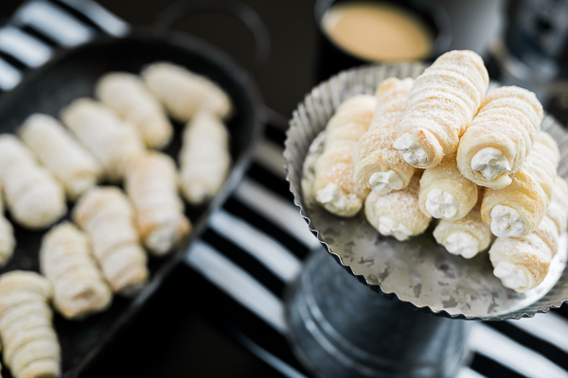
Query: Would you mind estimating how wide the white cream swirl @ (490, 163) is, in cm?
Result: about 2.2 centimeters
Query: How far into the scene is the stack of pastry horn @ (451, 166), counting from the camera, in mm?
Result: about 410 millimeters
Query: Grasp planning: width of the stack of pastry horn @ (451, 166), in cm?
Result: about 15.5 centimeters
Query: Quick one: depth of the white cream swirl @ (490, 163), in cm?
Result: about 37.7 centimeters
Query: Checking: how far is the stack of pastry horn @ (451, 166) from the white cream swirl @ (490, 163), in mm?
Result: about 36 millimeters
